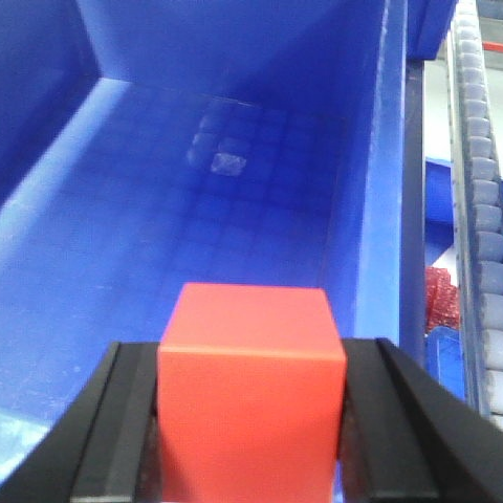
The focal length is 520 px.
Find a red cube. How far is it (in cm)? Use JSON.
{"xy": [252, 393], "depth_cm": 9.1}
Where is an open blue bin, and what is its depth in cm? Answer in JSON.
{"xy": [372, 157], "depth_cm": 27.3}
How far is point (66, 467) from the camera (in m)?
0.07
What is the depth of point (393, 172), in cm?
26.6
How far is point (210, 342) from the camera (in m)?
0.09
